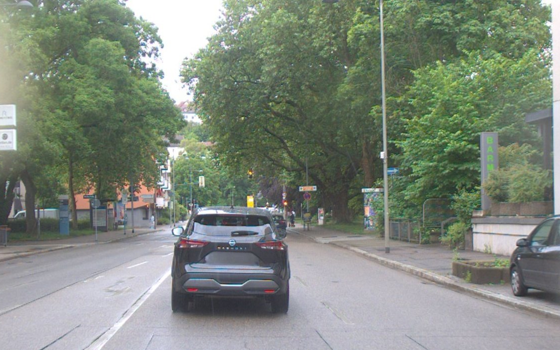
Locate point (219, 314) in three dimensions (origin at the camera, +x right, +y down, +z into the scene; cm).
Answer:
(-90, 197, 1189)

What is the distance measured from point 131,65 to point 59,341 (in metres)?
48.8

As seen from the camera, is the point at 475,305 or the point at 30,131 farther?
the point at 30,131

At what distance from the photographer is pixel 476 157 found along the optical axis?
32.9 metres

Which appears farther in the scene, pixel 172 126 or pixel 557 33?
pixel 172 126

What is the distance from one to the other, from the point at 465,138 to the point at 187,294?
2298cm

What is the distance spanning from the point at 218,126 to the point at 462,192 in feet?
128

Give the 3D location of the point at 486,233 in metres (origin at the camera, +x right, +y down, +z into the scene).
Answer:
(6.85, 1.87, 26.94)

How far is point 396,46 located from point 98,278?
27.1 meters

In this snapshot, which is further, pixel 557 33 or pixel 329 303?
pixel 557 33

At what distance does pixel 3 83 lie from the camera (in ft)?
128

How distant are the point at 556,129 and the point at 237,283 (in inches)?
536

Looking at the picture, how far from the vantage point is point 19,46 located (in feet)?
146

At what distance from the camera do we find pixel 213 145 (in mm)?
78674

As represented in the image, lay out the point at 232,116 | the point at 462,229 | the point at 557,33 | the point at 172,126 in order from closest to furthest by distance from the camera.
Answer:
the point at 557,33 < the point at 462,229 < the point at 172,126 < the point at 232,116

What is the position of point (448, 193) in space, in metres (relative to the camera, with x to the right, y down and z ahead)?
(6.93, 0.74, 33.49)

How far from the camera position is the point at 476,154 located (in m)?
32.6

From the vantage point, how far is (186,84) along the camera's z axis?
60.8 meters

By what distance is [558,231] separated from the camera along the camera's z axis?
44.4 ft

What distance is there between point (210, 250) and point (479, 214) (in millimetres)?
17874

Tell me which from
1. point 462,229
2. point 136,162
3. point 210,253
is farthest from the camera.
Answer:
point 136,162

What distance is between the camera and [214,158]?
78774mm

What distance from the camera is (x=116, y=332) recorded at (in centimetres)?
1006
